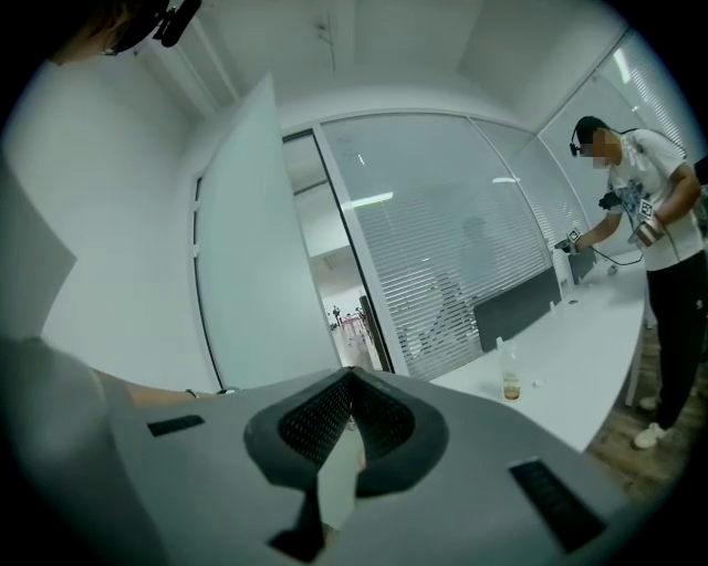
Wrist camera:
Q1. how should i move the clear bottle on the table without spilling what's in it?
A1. keep it upright and grip gently

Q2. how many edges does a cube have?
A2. twelve edges

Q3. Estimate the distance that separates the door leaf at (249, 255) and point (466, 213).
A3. About 1153mm

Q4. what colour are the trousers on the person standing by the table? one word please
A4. black

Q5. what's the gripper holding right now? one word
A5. nothing

